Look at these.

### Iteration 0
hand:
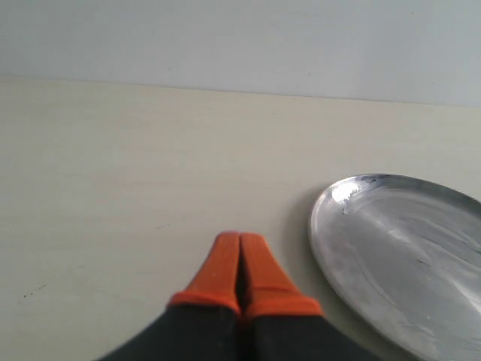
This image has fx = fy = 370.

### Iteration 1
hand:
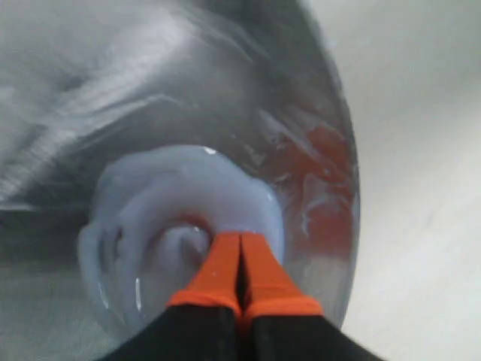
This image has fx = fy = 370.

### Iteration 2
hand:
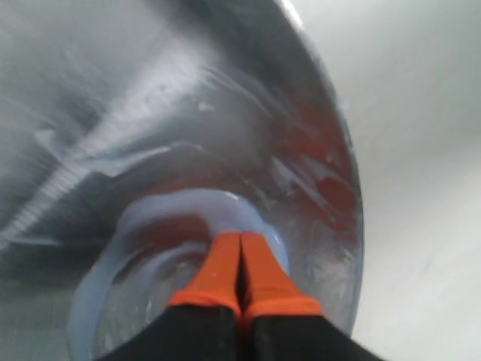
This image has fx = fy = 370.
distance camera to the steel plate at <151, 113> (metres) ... 0.106
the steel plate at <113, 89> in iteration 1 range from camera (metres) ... 0.099
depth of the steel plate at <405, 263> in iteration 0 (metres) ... 0.368
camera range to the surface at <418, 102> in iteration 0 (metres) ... 0.730
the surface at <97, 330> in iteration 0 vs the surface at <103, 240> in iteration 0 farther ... surface at <103, 240> in iteration 0
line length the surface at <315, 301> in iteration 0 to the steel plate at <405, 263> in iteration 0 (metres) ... 0.110
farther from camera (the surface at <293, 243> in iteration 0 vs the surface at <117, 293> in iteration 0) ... surface at <293, 243> in iteration 0
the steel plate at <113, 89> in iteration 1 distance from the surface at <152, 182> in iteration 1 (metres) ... 0.029
